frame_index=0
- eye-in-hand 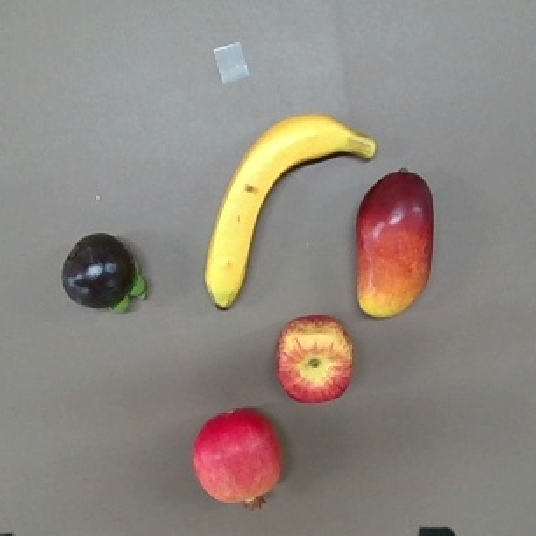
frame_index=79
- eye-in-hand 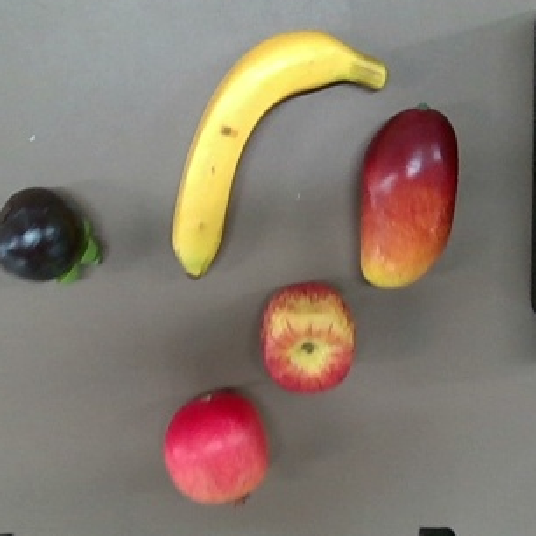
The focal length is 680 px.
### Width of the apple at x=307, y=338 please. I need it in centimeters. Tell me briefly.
The apple at x=307, y=338: about 6.2 centimeters.

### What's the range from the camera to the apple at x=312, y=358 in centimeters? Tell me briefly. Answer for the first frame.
Roughly 55.0 centimeters.

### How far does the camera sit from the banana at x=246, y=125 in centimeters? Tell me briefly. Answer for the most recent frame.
Somewhere near 43.3 centimeters.

